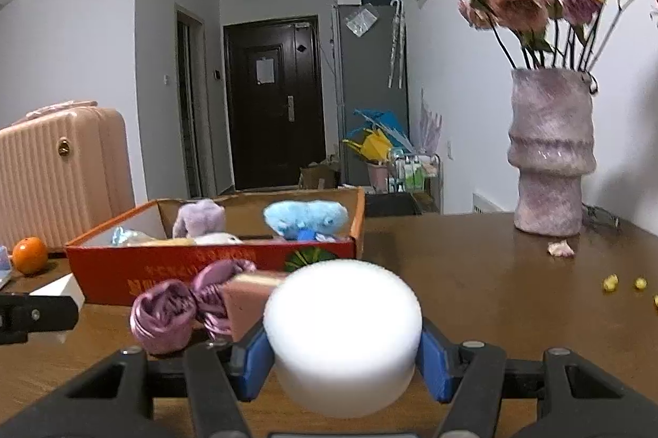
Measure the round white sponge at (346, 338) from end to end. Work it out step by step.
Real span: about 4.9 cm
Edge pixels: (273, 351), (422, 325)
Apparent span = sqrt((422 - 273)^2 + (351 - 325)^2) = 151 px
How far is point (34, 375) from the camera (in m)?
0.248
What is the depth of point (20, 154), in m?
0.479
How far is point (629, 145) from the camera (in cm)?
55.7
